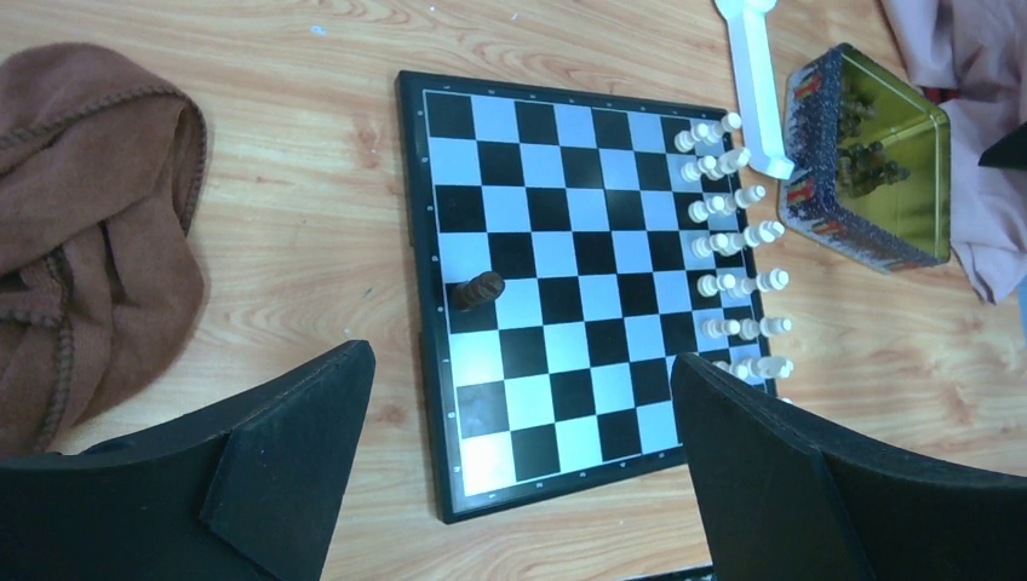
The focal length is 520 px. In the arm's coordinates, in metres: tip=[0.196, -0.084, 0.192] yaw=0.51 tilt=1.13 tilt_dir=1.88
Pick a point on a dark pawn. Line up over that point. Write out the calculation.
Dark pawn: pixel (480, 291)
Where the gripper would land: (400, 385)
Offset right in the image: about 0.028 m
Offset up in the image: about 0.050 m
Image right, in the arm's axes = (cos(yaw), sin(yaw)) = (cos(0.51), sin(0.51)) = (0.873, 0.488)
Image up, in the arm's axes = (-sin(yaw), cos(yaw)) = (-0.488, 0.873)
Move = offset right * image right + offset up * image up = 0.028 * (0.873, 0.488) + 0.050 * (-0.488, 0.873) = (0.000, 0.057) m
Goal = tip + move = (0.196, -0.084) + (0.000, 0.057) = (0.196, -0.027) m
Length of the move = sqrt(0.000^2 + 0.057^2) = 0.057 m
Lined up before the move (within 0.02 m)? 0.057 >= 0.02, so no
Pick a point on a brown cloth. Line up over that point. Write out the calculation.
Brown cloth: pixel (101, 126)
Where the gripper would land: (400, 385)
Offset right in the image: about -0.154 m
Offset up in the image: about 0.109 m
Image right, in the arm's axes = (cos(yaw), sin(yaw)) = (cos(0.51), sin(0.51)) = (0.873, 0.488)
Image up, in the arm's axes = (-sin(yaw), cos(yaw)) = (-0.488, 0.873)
Move = offset right * image right + offset up * image up = -0.154 * (0.873, 0.488) + 0.109 * (-0.488, 0.873) = (-0.188, 0.020) m
Goal = tip + move = (0.196, -0.084) + (-0.188, 0.020) = (0.008, -0.064) m
Length of the move = sqrt((-0.188)^2 + 0.020^2) = 0.189 m
Lined up before the move (within 0.02 m)? 0.189 >= 0.02, so no
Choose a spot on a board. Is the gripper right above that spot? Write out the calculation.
Board: pixel (550, 196)
Where the gripper would land: (400, 385)
Offset right in the image: about 0.090 m
Offset up in the image: about 0.132 m
Image right, in the arm's axes = (cos(yaw), sin(yaw)) = (cos(0.51), sin(0.51)) = (0.873, 0.488)
Image up, in the arm's axes = (-sin(yaw), cos(yaw)) = (-0.488, 0.873)
Move = offset right * image right + offset up * image up = 0.090 * (0.873, 0.488) + 0.132 * (-0.488, 0.873) = (0.014, 0.159) m
Goal = tip + move = (0.196, -0.084) + (0.014, 0.159) = (0.210, 0.075) m
Length of the move = sqrt(0.014^2 + 0.159^2) = 0.160 m
Lined up (within 0.02 m)? 0.160 >= 0.02, so no
